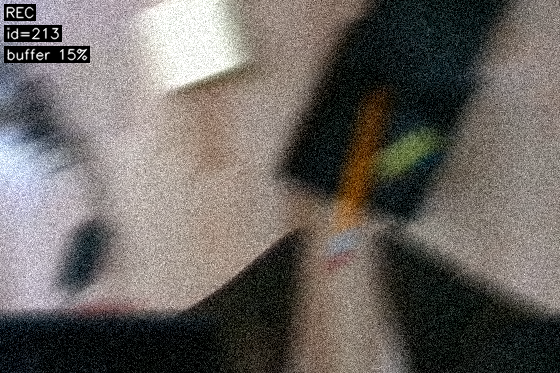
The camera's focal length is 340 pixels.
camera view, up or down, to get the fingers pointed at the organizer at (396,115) up
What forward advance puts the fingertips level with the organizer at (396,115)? approx. 7.7 inches
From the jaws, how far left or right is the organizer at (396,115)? 2.3 inches to the right
